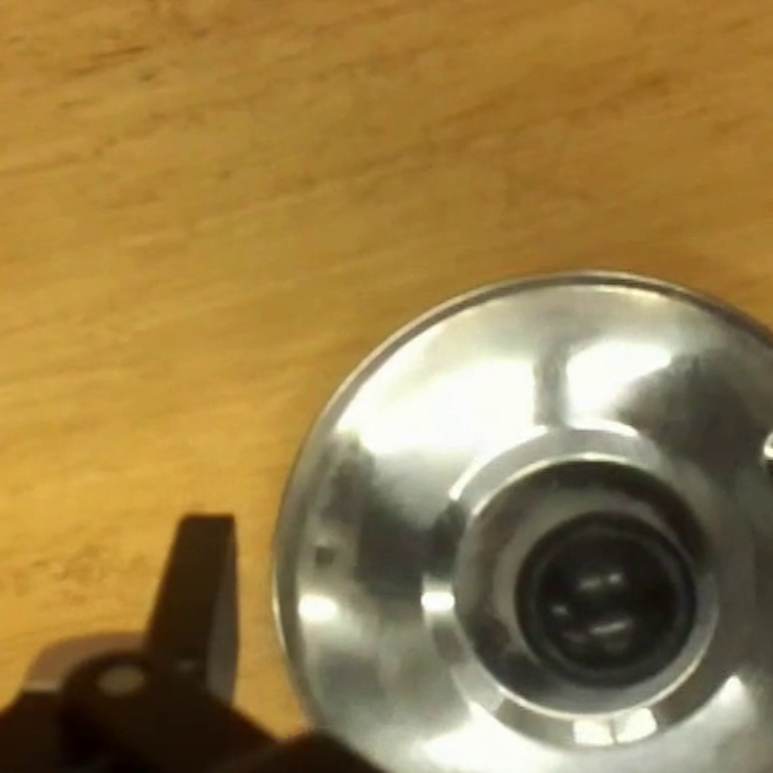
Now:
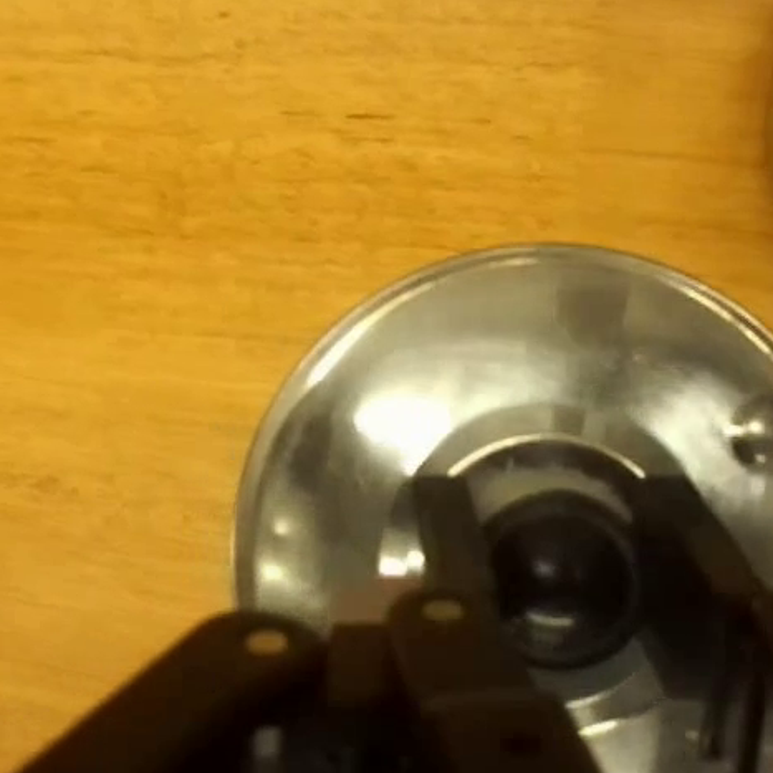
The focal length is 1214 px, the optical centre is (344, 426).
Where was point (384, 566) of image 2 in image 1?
moved
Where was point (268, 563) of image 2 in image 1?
moved
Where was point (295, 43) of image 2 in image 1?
out of view
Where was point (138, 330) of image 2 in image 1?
[169, 224]
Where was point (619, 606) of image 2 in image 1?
moved
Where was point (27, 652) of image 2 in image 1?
out of view
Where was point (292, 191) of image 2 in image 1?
out of view
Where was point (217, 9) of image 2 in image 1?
out of view
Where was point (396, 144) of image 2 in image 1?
out of view
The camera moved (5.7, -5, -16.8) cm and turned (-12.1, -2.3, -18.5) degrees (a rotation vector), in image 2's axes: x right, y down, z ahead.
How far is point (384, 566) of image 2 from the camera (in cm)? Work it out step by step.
Same point in image 1: it moved, so can't triangulate
Depth by eye ~ 18.8 cm
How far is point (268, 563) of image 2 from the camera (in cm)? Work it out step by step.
Same point in image 1: it moved, so can't triangulate
Depth by eye ~ 19.3 cm
